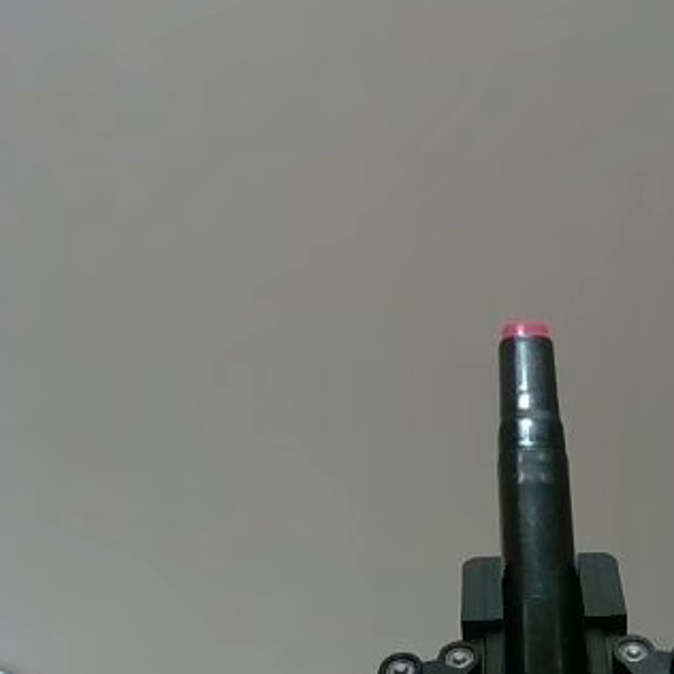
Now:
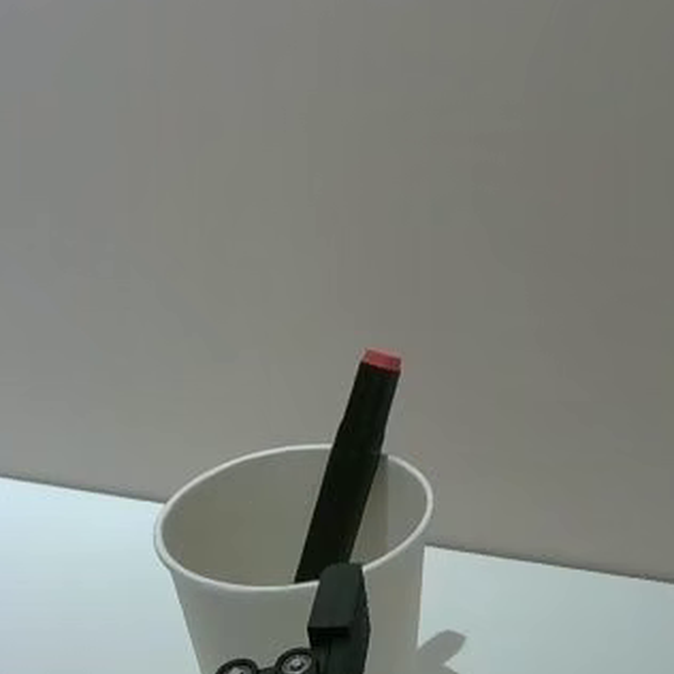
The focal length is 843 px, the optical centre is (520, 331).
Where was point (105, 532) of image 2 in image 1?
out of view
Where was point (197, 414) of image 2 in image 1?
[330, 670]
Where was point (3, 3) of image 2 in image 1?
[223, 109]
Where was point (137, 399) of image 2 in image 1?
[256, 630]
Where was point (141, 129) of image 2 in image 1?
[354, 284]
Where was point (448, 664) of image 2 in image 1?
out of view
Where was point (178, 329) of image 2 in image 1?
[334, 551]
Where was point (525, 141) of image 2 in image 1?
out of view
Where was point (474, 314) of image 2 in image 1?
out of view
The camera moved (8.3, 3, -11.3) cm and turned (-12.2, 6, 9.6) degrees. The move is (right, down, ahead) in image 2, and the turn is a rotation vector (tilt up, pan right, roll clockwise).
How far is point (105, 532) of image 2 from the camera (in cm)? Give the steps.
Match in image 1: out of view, so can't triangulate
Depth by eye ~ 45.7 cm
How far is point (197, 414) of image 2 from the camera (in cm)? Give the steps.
Match in image 1: (330, 670)
Lens distortion: small
Without the rotation = (330, 670) rotated by (12.2, -6, -9.6) degrees = (293, 514)
Parallax in y = 514 - 414 = 100 px
Pixels from centre = 514 - 331 = 183 px
Depth = (focal length * move down - pixels from centre * move ahead) / parallax = (843 * 3 - 183 * (-11.3)) / 100 = (2529 - (-2067.9)) / 100 = 4596.9 / 100 = 46.0 cm
